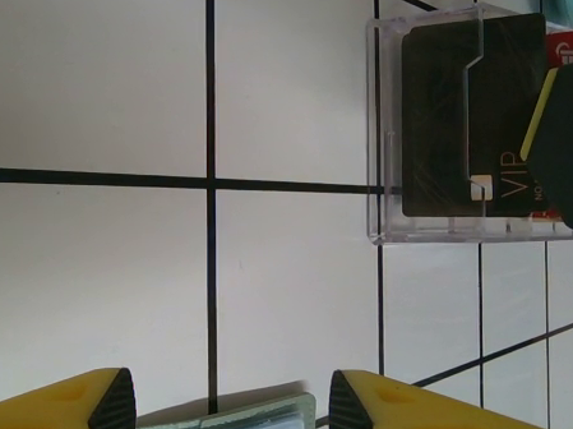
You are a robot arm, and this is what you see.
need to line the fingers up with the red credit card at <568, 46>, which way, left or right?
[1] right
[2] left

1

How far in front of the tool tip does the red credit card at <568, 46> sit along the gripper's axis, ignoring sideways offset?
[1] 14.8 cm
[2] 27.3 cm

1

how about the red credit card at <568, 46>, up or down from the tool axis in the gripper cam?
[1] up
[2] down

1

